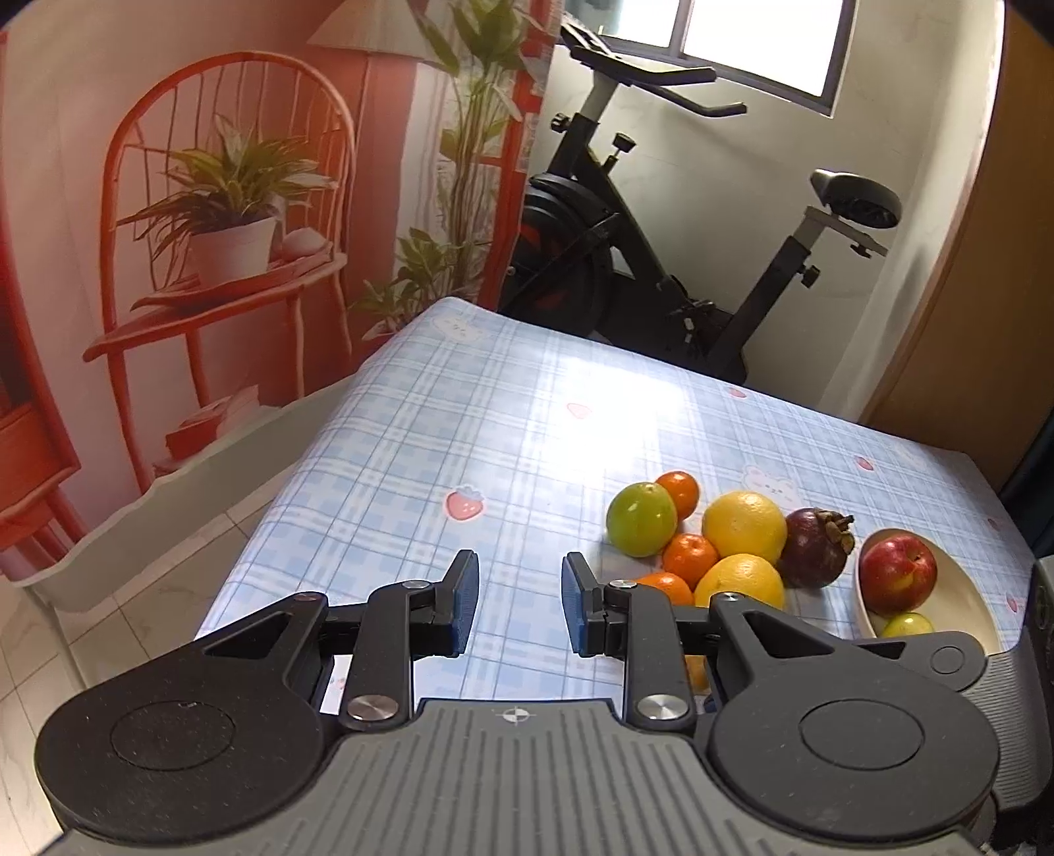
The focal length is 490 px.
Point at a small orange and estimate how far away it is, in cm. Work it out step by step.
Pixel: (679, 494)
Opposite edges: (670, 471), (694, 511)
Apparent size = sqrt((694 - 670)**2 + (511 - 471)**2) = 47 px
True size ~ 3.3 cm
Distance = focal length * true size / apparent size = 490 * 3.3 / 47 = 34.4 cm
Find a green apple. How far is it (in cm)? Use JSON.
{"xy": [641, 519], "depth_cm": 29.1}
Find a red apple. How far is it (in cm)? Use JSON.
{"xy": [897, 572], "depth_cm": 26.2}
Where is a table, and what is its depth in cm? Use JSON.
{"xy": [407, 461], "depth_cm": 34.5}
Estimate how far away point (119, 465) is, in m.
0.547
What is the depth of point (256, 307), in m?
0.654
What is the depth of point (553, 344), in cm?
53.0
